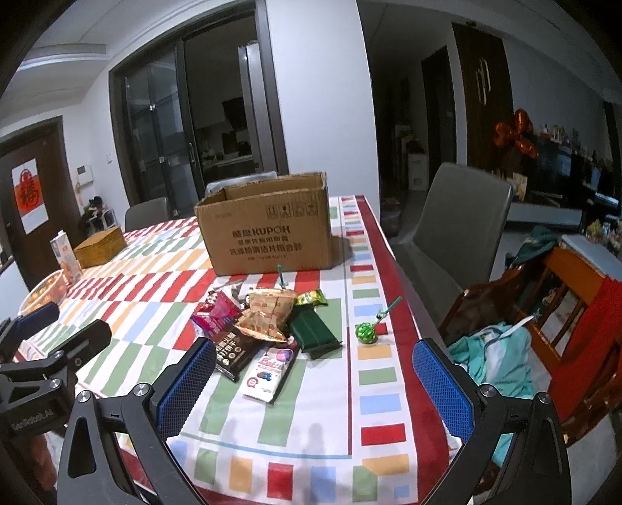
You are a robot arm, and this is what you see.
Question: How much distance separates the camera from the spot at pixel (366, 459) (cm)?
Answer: Maybe 15.3 cm.

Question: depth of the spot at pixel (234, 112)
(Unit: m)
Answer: Looks like 3.016 m.

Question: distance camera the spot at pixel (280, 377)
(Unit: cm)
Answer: The spot at pixel (280, 377) sits about 23.6 cm away.

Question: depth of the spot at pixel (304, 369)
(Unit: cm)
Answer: Looks like 25.5 cm.

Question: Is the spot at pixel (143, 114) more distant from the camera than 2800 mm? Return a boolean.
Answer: false

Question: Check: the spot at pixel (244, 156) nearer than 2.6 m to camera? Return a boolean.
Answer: false

